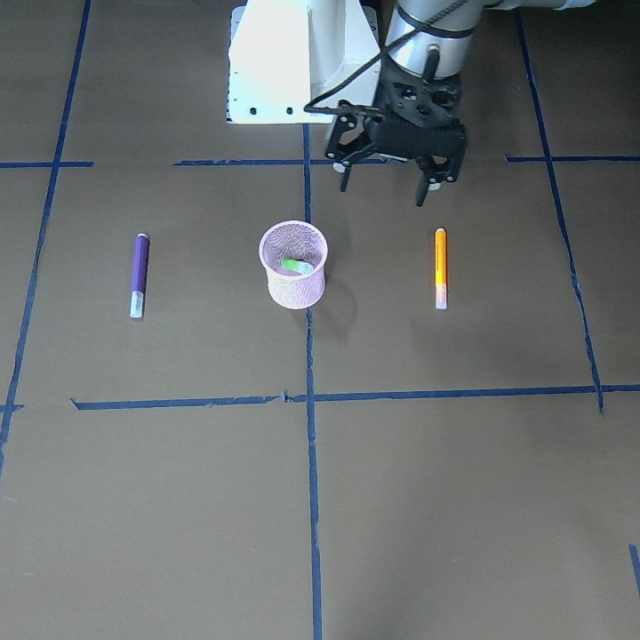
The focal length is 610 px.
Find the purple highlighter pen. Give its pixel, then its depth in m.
(140, 269), 0.892 m
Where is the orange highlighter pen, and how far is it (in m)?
(440, 238), 0.935 m
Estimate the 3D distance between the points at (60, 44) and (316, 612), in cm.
101.2
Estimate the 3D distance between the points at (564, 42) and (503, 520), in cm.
87.2
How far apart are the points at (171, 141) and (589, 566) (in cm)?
87.6
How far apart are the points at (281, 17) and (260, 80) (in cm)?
13.4
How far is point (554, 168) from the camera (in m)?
1.013
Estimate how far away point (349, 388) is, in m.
0.843
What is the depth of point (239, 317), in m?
0.878
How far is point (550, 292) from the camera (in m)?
0.920
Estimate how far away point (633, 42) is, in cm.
113.8
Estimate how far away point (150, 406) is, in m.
0.818
